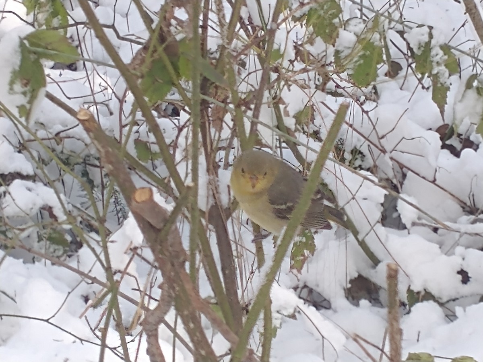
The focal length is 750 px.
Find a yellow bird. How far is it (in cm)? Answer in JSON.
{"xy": [276, 193], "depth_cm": 70.8}
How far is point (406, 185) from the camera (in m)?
0.849
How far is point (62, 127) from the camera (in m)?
0.799
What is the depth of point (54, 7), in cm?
52.7
